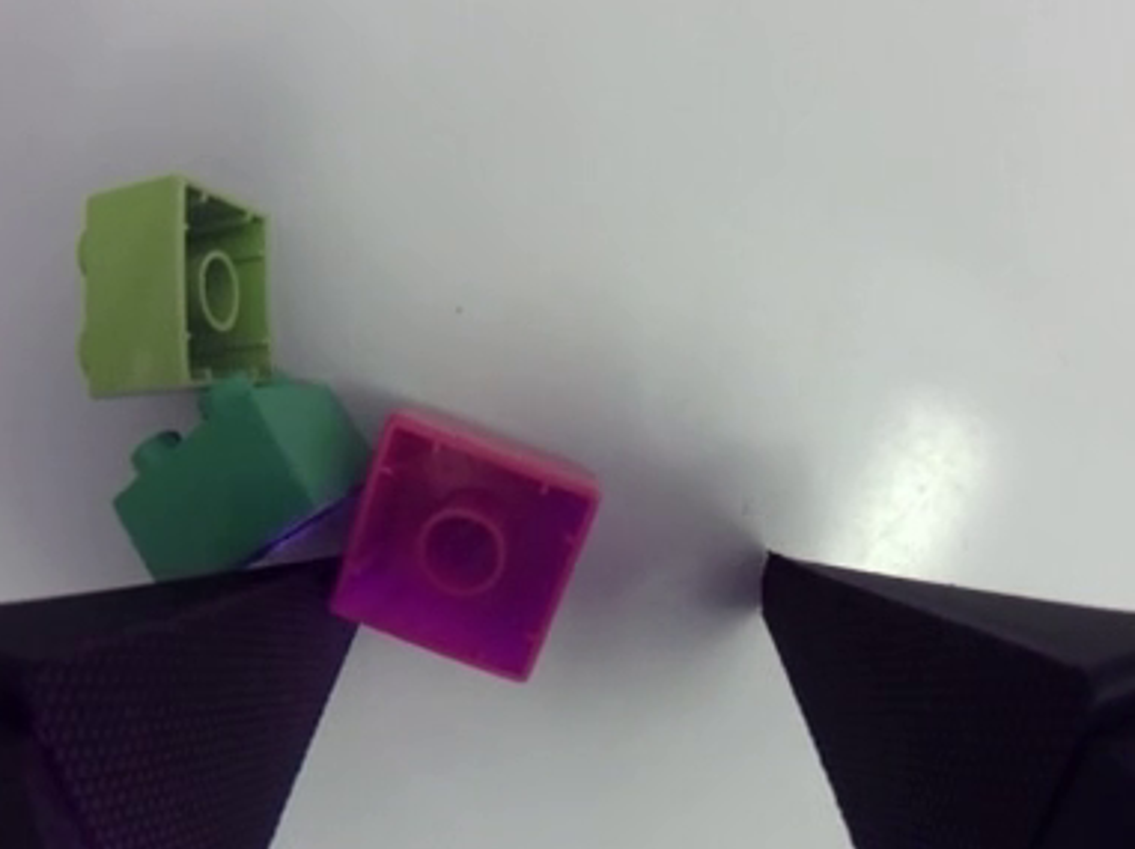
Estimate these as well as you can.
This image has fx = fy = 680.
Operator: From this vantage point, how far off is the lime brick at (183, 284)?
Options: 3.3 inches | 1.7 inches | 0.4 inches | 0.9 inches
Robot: 3.3 inches
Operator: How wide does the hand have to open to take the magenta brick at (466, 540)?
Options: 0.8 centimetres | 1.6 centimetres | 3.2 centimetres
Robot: 3.2 centimetres
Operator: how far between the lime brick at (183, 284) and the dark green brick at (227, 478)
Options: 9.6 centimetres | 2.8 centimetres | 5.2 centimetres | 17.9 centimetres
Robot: 2.8 centimetres
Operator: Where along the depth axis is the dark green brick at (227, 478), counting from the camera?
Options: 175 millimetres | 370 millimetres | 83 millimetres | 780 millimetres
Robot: 83 millimetres
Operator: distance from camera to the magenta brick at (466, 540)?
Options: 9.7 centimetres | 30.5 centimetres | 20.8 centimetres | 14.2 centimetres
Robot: 9.7 centimetres
